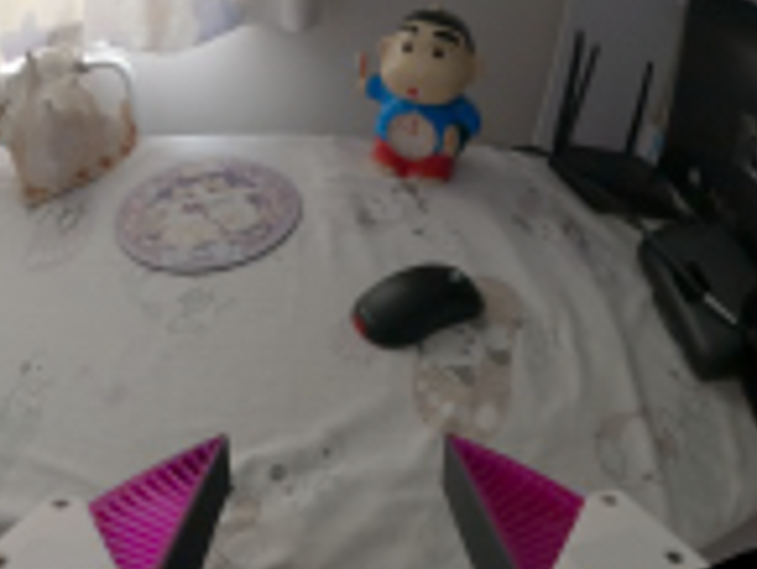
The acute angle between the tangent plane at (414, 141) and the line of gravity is 3 deg.
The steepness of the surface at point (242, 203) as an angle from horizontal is 1 deg.
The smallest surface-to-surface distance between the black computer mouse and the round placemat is 12.7 cm.
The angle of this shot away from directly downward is 46 deg.
